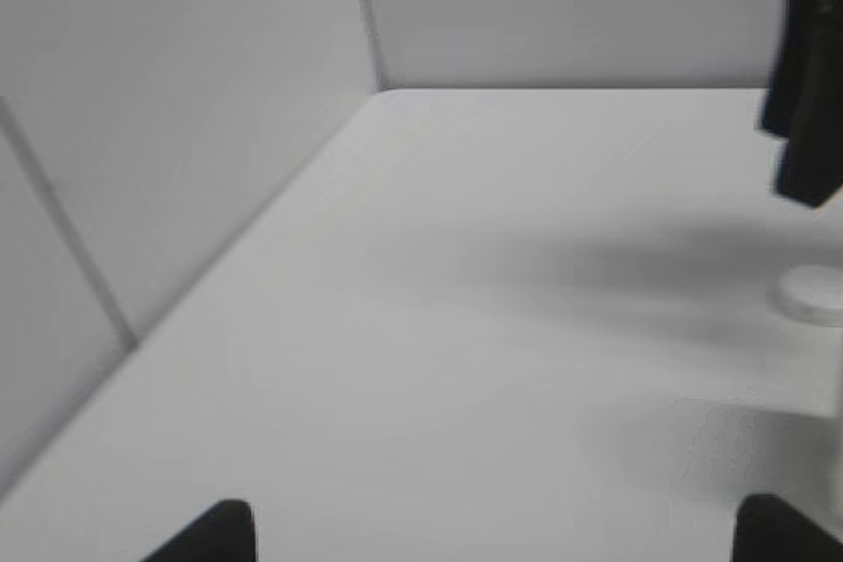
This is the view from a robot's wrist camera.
Would cropping away the left half of this picture keep the round white cap seen at (815, 295) in view?
a) yes
b) no
a
Counting everything to the gripper's left as seen by the camera, is the round white cap seen at (815, 295) one of the things counted?
a) yes
b) no
b
